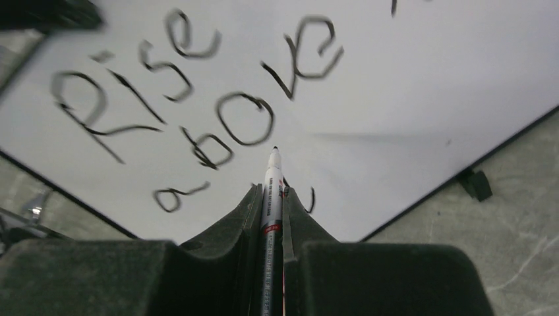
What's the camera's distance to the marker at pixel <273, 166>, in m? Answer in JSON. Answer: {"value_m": 0.161}
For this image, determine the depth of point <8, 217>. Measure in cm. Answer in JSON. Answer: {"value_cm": 50.2}
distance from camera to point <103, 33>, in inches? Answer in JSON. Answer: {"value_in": 7.1}
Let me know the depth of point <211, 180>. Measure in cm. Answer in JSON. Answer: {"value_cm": 23.3}
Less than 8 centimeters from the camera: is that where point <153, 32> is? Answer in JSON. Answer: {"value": false}
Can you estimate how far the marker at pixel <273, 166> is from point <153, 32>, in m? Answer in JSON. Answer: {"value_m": 0.117}
